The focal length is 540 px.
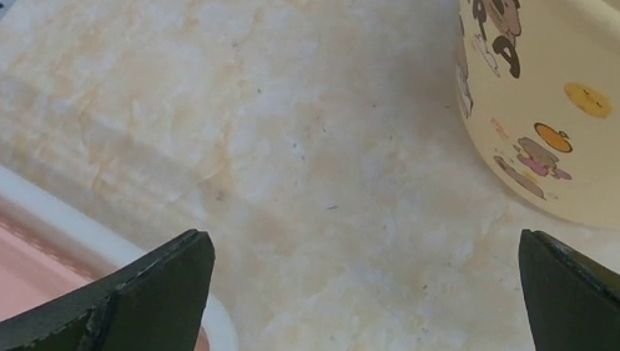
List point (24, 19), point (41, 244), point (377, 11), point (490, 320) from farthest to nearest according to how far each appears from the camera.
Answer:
1. point (24, 19)
2. point (377, 11)
3. point (490, 320)
4. point (41, 244)

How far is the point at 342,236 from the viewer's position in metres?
0.377

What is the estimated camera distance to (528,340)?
33.4 cm

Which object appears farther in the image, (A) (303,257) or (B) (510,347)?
(A) (303,257)

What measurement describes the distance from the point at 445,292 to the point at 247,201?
0.155 meters

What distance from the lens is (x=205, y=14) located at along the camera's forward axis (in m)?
0.454

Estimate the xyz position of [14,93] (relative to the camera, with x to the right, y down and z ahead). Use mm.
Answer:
(-241, -68, 466)

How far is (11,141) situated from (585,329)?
460 millimetres

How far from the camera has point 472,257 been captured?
0.356 metres

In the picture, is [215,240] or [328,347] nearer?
[328,347]

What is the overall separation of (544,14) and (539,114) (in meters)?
0.060

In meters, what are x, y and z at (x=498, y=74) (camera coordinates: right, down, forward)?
(0.078, -0.042, 0.216)

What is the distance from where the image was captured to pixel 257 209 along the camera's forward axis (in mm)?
395

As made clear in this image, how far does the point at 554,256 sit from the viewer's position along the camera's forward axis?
0.382 ft

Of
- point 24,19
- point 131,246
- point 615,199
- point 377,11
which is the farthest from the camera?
point 24,19

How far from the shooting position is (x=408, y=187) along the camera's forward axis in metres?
0.378

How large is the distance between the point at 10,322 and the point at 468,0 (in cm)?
18.7

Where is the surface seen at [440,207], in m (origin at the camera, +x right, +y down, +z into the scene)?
(0.092, 0.023, 0.370)

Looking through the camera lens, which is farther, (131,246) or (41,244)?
(41,244)

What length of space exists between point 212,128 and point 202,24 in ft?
0.306

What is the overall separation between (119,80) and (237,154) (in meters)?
0.123

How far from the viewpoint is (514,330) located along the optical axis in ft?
1.106

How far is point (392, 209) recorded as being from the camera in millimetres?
376
